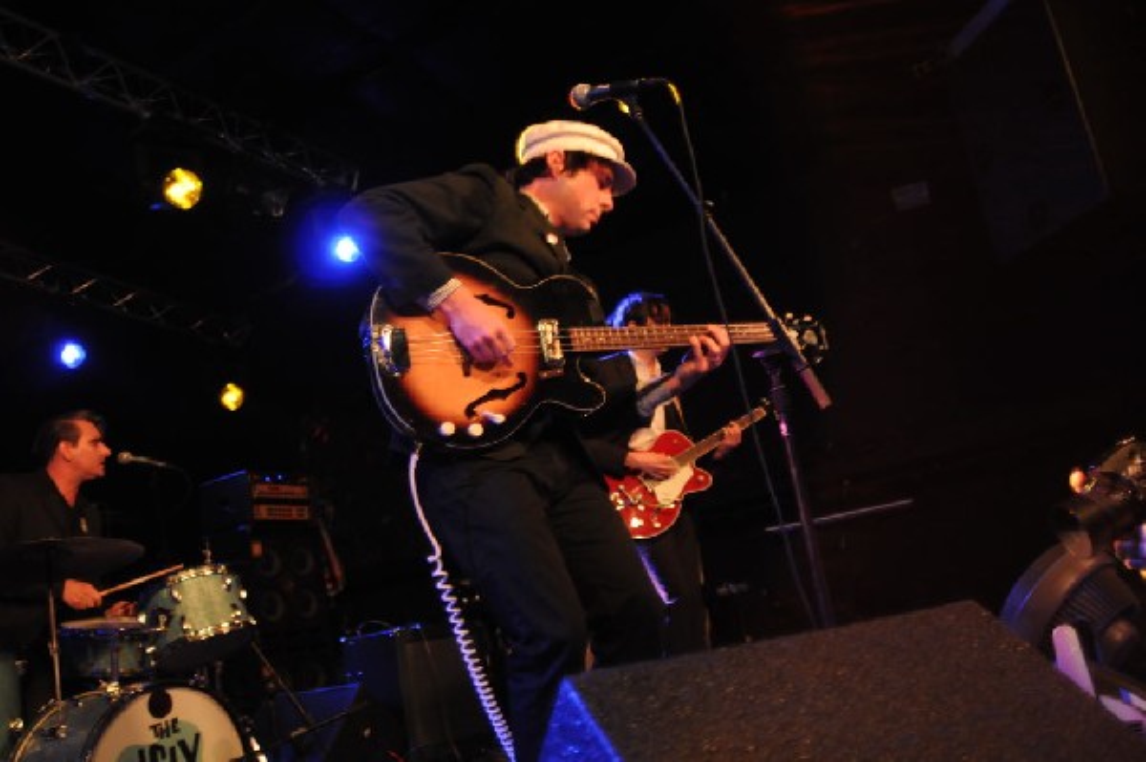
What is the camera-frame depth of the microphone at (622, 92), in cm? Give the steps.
Edges: (568, 99), (678, 89)
Actual span parallel to the image plane ≈ 35.9 cm
Span in the image = sqrt((678 - 568)^2 + (99 - 89)^2) = 110 px
Focal length ≈ 950 px
Depth = focal length * actual span / span in the image = 950 * 35.9 / 110 = 310.0 cm
